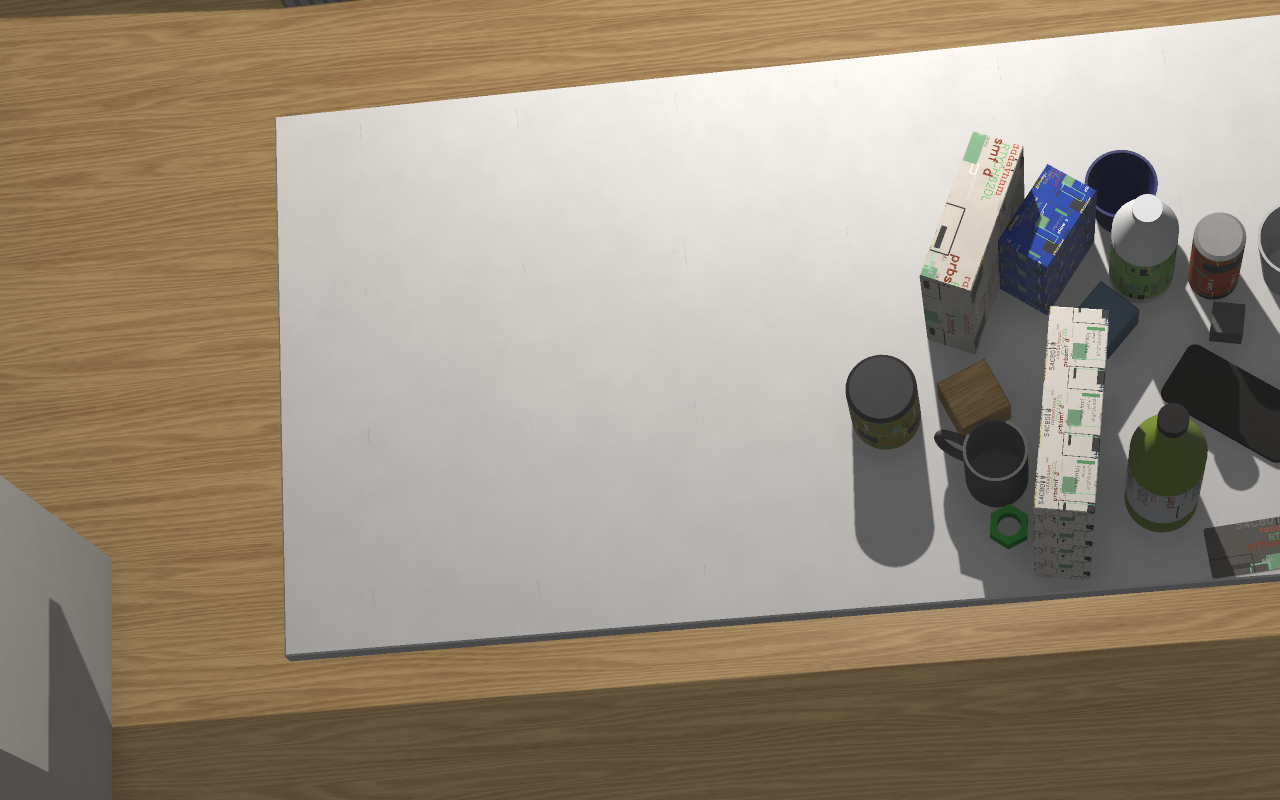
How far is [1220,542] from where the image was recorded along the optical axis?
3.02 metres

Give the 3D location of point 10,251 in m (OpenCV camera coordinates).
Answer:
(-0.937, -0.221, 4.333)

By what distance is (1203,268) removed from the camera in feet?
9.87

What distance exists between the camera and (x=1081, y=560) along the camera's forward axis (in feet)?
9.65

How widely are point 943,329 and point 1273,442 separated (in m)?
0.36

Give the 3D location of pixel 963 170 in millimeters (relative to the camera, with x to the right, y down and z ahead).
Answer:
(327, -232, 2943)

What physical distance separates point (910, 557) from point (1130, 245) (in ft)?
1.31

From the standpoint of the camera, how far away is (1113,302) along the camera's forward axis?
10.019 feet

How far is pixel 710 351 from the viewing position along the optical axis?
3151mm

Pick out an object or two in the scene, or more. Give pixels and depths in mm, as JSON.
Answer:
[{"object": "nut", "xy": [1010, 513], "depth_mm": 3039}, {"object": "box", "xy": [1047, 239], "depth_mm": 2971}]

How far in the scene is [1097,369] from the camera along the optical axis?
278.9cm

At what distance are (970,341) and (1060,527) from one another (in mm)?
317

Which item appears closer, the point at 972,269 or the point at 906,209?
the point at 972,269

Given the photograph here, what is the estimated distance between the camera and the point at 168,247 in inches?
169.32

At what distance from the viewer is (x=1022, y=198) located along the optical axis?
3.07 m

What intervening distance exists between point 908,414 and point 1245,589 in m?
1.12

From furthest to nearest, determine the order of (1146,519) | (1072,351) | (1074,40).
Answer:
(1074,40)
(1146,519)
(1072,351)

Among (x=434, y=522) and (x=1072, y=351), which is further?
(x=434, y=522)
